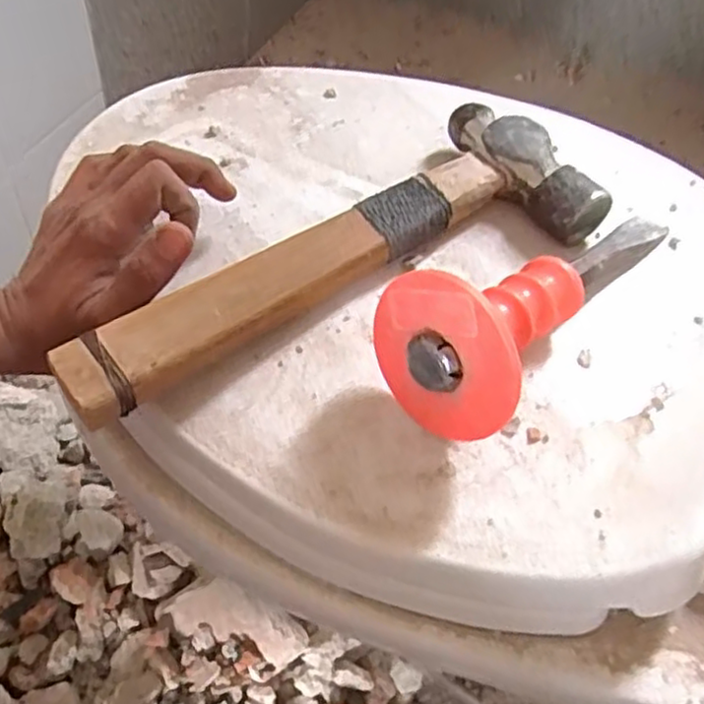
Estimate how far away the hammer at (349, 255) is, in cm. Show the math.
Opposite edges: (50, 368), (577, 169)
True span parallel to the image plane ≈ 29.1 cm
Span in pixels = √((577 − 50)² + (368 − 169)²) = 563 px
Focal length ≈ 710 px
Depth = focal length × true span ÷ span in pixels = 710 × 29.1 ÷ 563 = 36.7 cm
